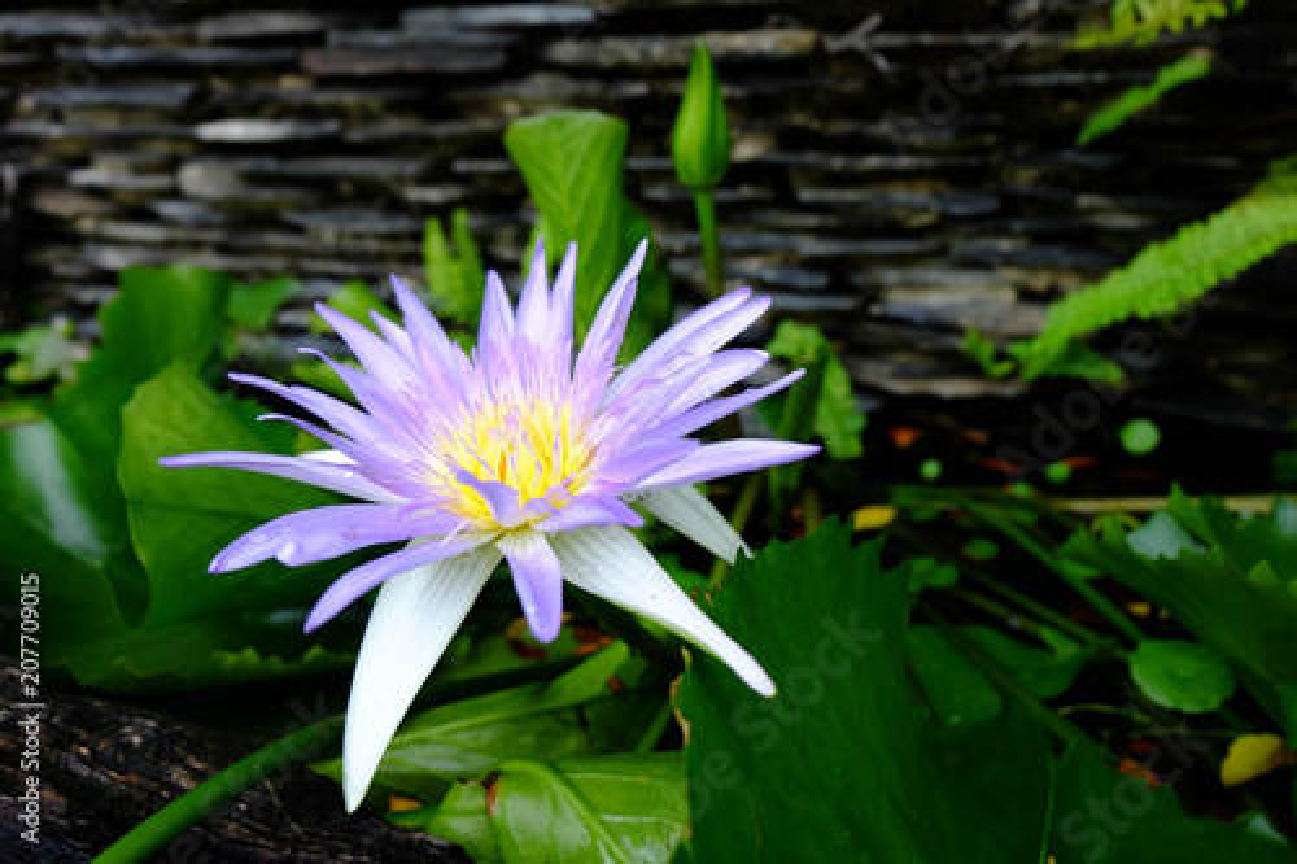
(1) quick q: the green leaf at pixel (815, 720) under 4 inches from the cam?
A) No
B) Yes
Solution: A
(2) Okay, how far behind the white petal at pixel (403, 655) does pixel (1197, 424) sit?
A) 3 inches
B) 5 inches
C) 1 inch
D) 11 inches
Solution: D
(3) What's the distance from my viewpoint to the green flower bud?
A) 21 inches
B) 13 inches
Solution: B
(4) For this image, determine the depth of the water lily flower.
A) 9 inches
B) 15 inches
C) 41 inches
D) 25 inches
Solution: A
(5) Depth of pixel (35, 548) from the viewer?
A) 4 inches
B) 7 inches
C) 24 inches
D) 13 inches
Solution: D
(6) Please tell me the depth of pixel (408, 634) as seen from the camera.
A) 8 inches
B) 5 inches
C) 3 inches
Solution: A
